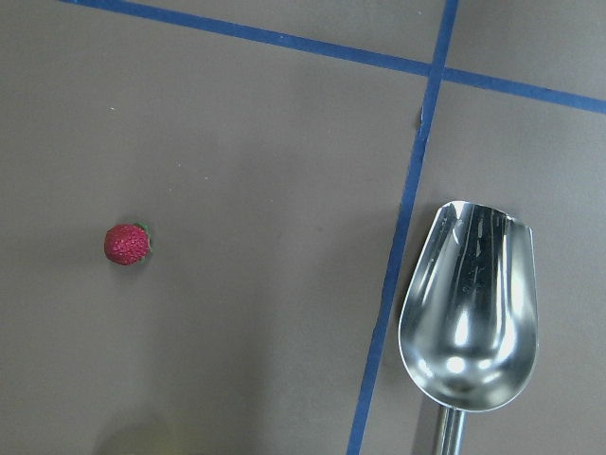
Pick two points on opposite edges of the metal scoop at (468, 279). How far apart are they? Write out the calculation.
Physical span ~ 15.0 cm
Edge pixels: (468, 202), (468, 410)
Span in pixels = 410 - 202 = 208 px
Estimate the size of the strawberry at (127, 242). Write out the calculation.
Physical span ~ 2.9 cm
Edge pixels: (127, 225), (127, 264)
Span in pixels = 264 - 225 = 39 px
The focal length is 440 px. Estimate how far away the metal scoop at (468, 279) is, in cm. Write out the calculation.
Distance from the camera = focal length * physical span / span in pixels = 440 * 15.0 / 208 = 31.7 cm
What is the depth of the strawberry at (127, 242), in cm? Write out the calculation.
Distance from the camera = focal length * physical span / span in pixels = 440 * 2.9 / 39 = 32.7 cm
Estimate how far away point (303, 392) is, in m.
0.341
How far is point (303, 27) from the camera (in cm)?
33.9
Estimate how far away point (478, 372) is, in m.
0.314
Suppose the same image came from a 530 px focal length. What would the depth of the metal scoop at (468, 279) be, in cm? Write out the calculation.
Distance from the camera = focal length * physical span / span in pixels = 530 * 15.0 / 208 = 38.2 cm
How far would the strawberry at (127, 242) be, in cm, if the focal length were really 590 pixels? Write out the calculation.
Distance from the camera = focal length * physical span / span in pixels = 590 * 2.9 / 39 = 43.9 cm
